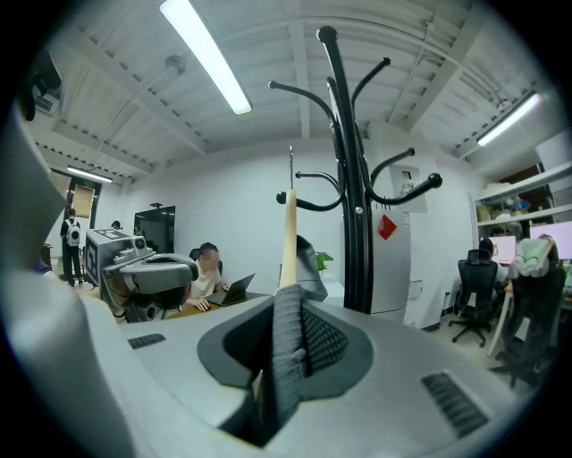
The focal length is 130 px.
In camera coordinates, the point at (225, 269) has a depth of 1708 mm.
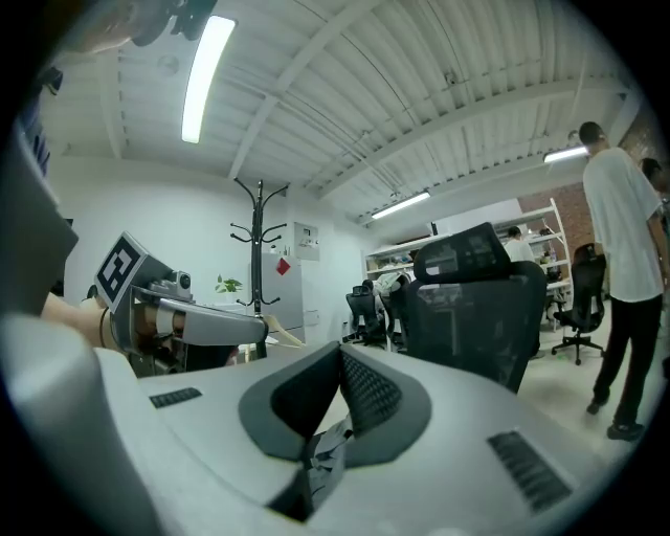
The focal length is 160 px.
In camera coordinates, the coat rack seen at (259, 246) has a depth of 755 mm.
